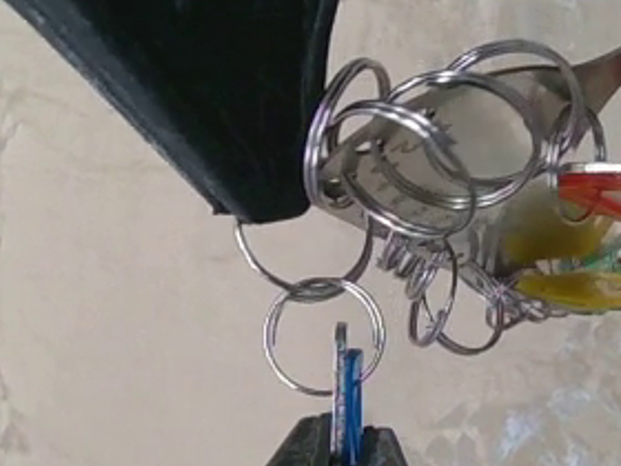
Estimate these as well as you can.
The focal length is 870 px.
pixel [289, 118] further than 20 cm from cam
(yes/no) no
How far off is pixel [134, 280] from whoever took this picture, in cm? 59.6 cm
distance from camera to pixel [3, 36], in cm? 70.6 cm
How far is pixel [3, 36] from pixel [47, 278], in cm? 19.7 cm
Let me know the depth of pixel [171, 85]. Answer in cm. 11.5 cm
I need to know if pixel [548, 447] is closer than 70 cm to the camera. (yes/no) yes
